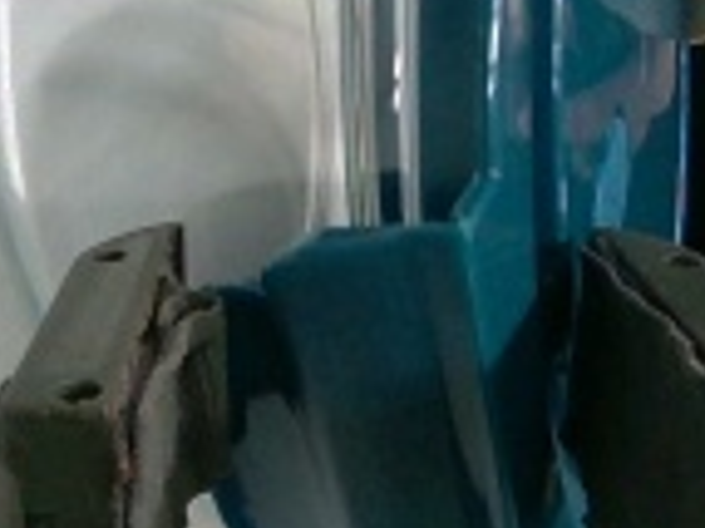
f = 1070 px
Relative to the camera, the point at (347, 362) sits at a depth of 0.091 m.
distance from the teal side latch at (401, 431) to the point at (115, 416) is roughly 0.028 m
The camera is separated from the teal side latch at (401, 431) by 0.092 m.
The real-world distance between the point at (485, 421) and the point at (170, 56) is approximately 0.141 m.
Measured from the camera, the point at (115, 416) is 0.074 m away.
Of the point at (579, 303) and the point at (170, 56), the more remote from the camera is the point at (170, 56).
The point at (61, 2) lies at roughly 0.193 m from the camera.
